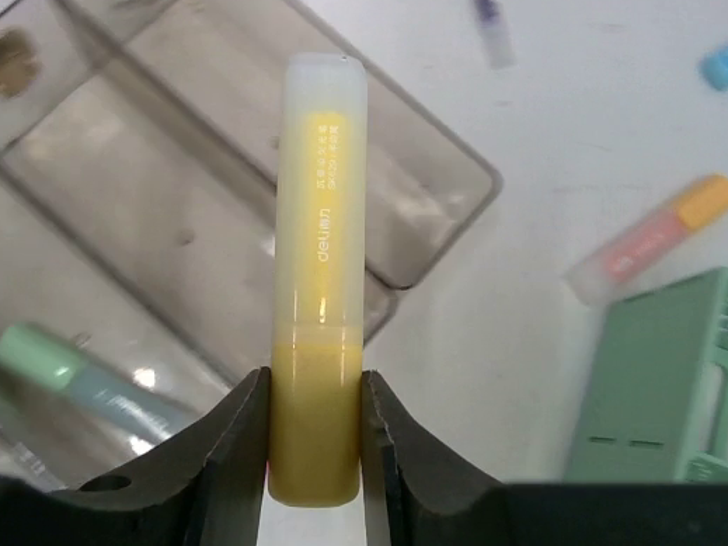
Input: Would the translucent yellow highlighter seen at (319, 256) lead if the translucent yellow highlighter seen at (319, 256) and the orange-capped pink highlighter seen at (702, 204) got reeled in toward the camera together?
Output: Yes.
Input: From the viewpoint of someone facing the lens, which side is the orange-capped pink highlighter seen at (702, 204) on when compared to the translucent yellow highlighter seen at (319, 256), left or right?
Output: Left.
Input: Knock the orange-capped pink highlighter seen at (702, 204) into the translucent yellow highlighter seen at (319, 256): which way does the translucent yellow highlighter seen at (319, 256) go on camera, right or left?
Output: Left.
